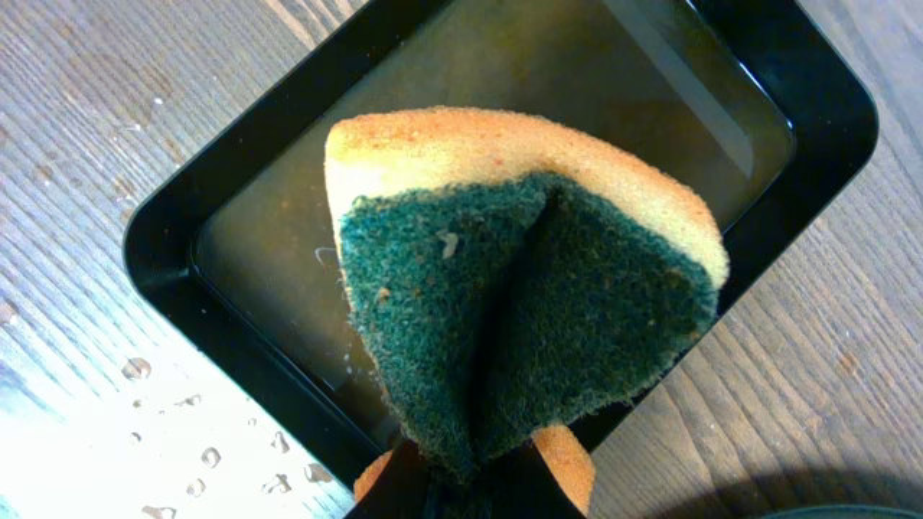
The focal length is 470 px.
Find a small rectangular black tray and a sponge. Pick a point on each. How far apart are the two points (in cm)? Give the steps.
Small rectangular black tray: pixel (765, 30), depth ≈ 21.1 cm
Sponge: pixel (534, 257), depth ≈ 6.4 cm
Offset across the image ≈ 16.4 cm
Depth offset = 21.1 - 6.4 = 14.7 cm
Total distance = √(offset across the image² + depth offset²) = √(16.4² + 14.7²) = 22.0 cm
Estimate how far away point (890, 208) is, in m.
0.249
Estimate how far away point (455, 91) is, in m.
0.214
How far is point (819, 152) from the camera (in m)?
0.220
